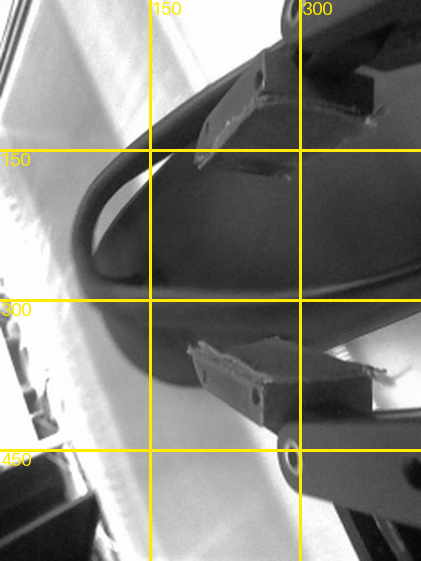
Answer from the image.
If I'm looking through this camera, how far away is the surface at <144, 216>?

Around 9.6in

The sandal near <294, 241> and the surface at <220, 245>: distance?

Around 1.7in

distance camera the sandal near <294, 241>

Around 7.2in

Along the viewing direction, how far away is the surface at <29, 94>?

Around 13.5in

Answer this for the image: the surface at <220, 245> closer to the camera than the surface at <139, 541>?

Yes

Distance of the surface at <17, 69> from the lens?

Around 14.0in

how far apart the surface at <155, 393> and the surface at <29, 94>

Around 11.0in

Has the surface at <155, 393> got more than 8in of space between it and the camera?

Yes

